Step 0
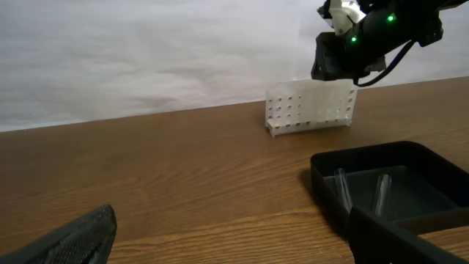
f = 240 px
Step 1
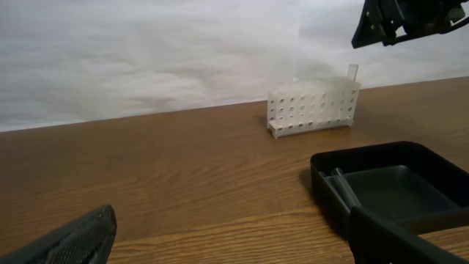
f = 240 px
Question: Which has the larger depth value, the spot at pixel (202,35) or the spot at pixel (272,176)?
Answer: The spot at pixel (202,35).

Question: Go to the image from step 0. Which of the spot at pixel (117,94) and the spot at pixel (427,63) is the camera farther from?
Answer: The spot at pixel (427,63).

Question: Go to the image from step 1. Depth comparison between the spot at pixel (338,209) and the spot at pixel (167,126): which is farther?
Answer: The spot at pixel (167,126).

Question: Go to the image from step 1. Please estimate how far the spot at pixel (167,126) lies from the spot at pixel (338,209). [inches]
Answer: Approx. 15.9 inches.

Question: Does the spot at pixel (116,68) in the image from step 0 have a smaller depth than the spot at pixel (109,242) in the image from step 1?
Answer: No.

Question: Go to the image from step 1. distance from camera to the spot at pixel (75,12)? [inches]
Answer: Approx. 19.1 inches.

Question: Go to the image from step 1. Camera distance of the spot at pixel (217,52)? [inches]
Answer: Approx. 22.6 inches.

